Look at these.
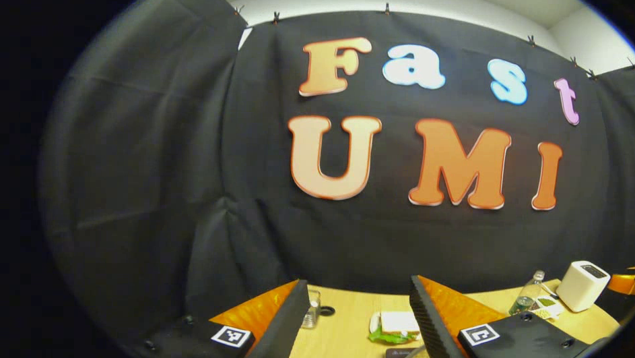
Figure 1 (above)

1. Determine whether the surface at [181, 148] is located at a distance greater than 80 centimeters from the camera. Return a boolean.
false
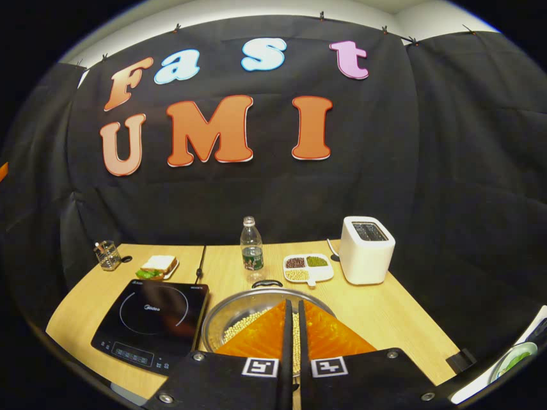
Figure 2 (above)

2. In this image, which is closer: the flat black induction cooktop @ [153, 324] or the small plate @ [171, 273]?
The flat black induction cooktop is nearer.
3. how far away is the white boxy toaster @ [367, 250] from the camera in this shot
45.4 centimeters or so.
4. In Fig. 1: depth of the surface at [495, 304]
Approximately 39.5 centimeters.
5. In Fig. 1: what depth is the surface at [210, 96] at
The camera is 70.8 centimeters from the surface at [210, 96].
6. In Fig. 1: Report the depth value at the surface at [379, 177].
Roughly 63.0 centimeters.
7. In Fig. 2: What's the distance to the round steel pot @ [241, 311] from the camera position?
Roughly 38.0 centimeters from the viewpoint.
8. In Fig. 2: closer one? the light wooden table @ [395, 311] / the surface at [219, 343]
The surface at [219, 343] is nearer.
